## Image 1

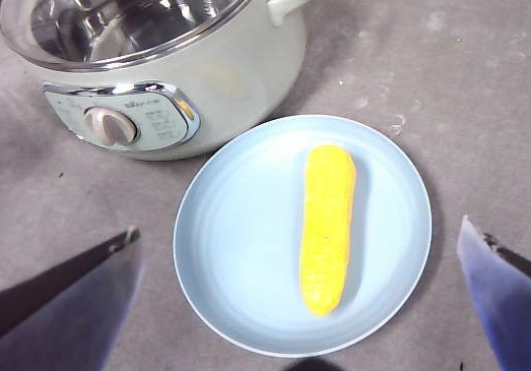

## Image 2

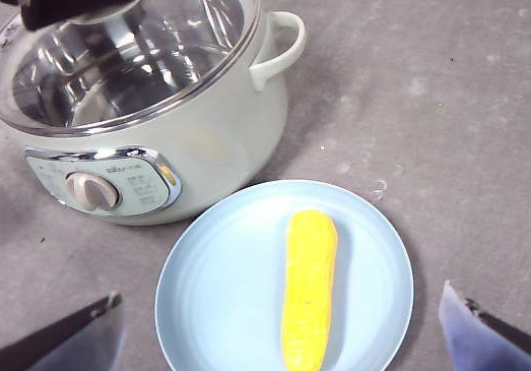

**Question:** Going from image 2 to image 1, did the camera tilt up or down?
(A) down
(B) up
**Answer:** A

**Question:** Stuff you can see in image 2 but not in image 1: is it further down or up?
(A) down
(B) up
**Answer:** B

